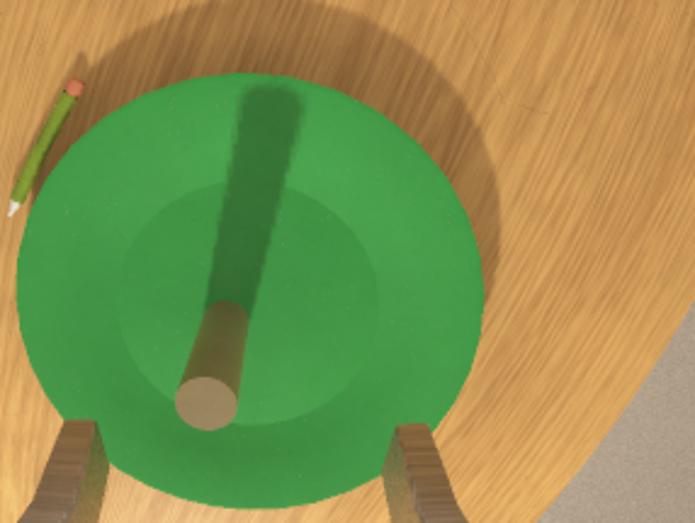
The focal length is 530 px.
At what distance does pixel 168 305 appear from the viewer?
29.0cm

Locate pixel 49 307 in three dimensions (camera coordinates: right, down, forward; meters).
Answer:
(-0.169, 0.022, 0.267)

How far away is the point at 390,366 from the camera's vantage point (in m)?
0.313

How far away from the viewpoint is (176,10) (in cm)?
24.7

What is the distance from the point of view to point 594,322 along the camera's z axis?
1.080 ft

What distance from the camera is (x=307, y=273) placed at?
0.294 meters

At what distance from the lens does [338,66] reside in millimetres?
267

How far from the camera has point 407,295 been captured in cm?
30.0

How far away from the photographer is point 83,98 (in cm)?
25.3
